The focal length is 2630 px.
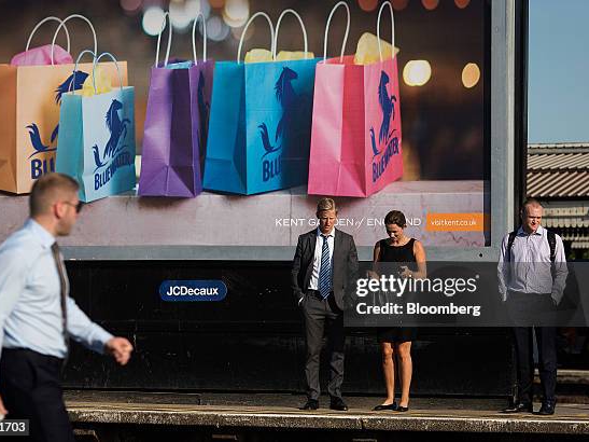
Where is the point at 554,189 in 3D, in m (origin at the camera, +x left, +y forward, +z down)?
(-2.97, 30.09, -0.36)

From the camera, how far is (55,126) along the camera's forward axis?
21071 mm

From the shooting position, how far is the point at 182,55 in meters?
20.9

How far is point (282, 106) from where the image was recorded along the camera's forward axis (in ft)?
67.1

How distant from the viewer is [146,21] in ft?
68.8

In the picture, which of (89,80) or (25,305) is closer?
(25,305)

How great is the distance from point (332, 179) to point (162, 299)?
5.99 ft

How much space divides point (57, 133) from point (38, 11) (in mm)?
1026

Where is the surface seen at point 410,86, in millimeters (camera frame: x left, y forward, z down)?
(-894, 20222, -1031)

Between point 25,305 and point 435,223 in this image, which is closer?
point 25,305

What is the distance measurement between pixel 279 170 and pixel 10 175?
2.28m

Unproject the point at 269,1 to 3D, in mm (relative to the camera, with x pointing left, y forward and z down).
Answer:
(194, 20593, -1716)

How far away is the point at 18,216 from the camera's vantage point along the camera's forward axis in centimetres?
2113

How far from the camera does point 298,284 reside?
1984 centimetres

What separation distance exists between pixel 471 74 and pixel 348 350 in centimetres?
239

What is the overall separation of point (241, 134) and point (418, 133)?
4.55 feet

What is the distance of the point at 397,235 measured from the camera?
1949 cm

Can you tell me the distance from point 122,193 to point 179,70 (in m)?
1.08

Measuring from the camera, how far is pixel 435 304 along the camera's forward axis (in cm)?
2035

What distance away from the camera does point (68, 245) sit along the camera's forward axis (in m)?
20.9

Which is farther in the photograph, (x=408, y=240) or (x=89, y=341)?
(x=408, y=240)
